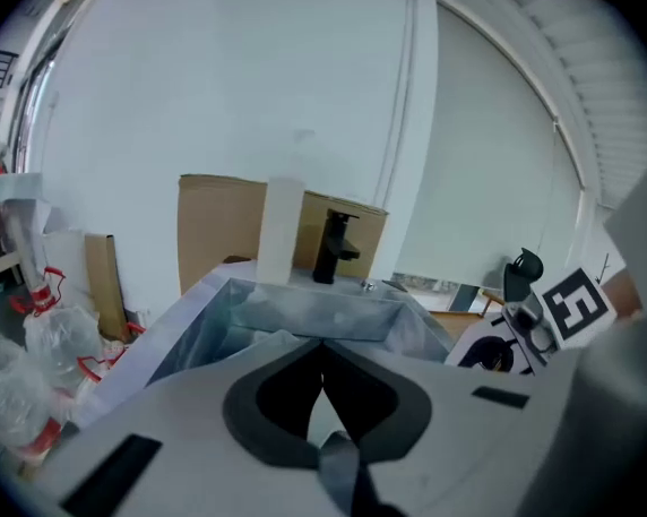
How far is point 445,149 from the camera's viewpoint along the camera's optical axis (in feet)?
1.98

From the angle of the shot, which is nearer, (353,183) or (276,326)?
(276,326)

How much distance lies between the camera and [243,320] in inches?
14.36

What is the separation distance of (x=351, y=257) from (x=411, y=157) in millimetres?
397

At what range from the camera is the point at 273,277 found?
337 mm

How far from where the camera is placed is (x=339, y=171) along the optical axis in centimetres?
44.5

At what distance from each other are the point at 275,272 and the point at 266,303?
0.264 ft

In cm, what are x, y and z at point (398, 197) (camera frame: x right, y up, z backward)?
(22.3, 18.1, -46.8)

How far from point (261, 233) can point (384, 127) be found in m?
0.46

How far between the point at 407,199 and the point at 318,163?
0.28 metres

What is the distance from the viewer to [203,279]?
28.8 cm

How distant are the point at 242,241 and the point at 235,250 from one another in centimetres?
3.5

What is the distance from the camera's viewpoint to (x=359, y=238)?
18.65 inches

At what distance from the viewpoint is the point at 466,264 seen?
818mm

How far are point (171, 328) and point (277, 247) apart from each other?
0.715 ft

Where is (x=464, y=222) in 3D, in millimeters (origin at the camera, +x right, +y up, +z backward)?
(727, 185, -732)

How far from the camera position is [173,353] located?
0.14m

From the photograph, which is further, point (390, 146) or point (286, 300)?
point (390, 146)

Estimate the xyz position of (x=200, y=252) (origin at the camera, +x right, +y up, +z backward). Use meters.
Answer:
(-0.369, 0.017, -0.445)

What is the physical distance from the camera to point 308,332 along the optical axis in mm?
393

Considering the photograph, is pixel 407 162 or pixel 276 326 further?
pixel 407 162
